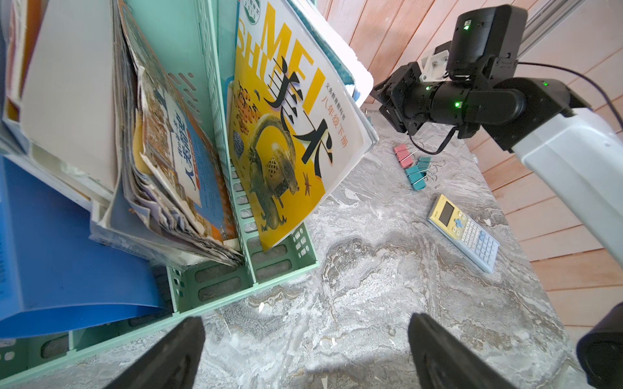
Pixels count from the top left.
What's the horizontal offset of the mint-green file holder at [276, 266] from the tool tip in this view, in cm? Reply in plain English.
The arm's lateral step to align the jaws with the mint-green file holder at [276, 266] is 4.6 centimetres left.
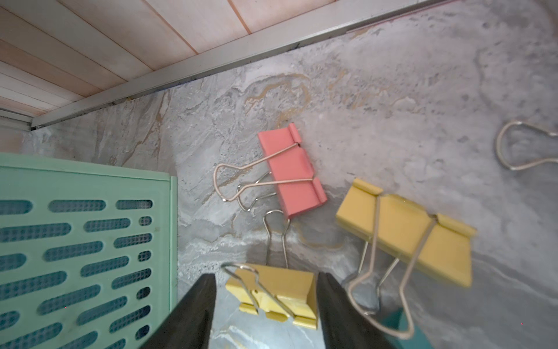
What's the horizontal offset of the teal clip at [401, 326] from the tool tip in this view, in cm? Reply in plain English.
The arm's lateral step to align the jaws with the teal clip at [401, 326] is 6.3 centimetres right.
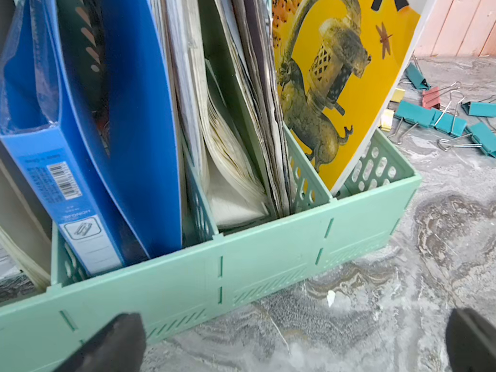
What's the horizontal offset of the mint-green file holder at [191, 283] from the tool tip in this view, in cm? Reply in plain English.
The arm's lateral step to align the jaws with the mint-green file holder at [191, 283] is 6.2 centimetres left.
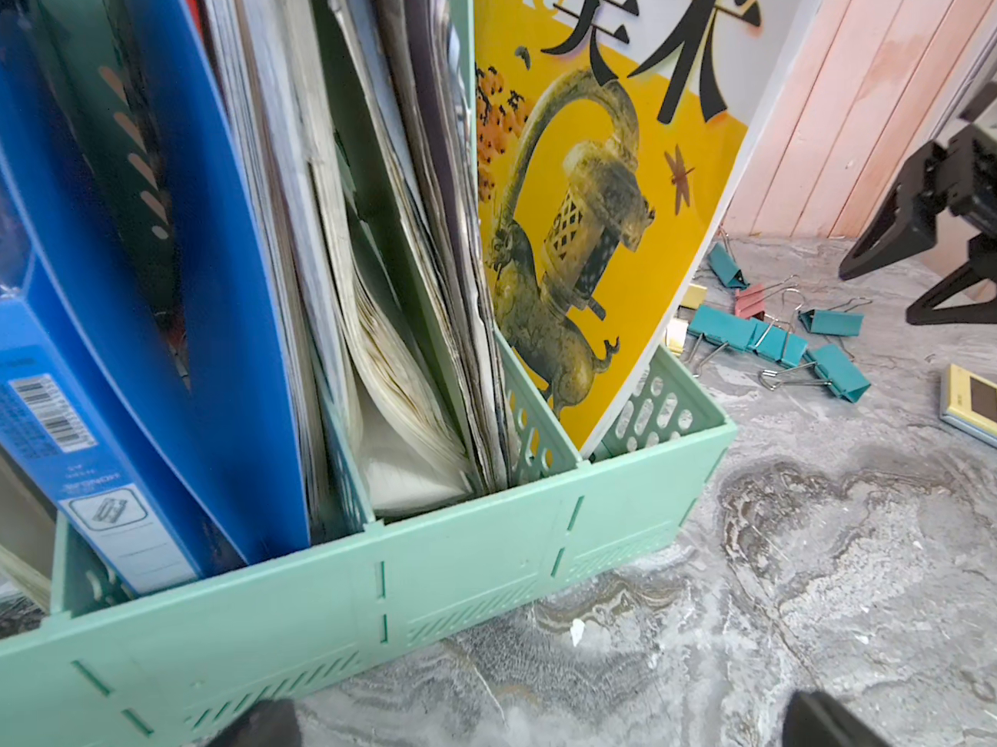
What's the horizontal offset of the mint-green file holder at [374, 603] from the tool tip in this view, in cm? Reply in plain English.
The arm's lateral step to align the jaws with the mint-green file holder at [374, 603] is 5.9 centimetres left.
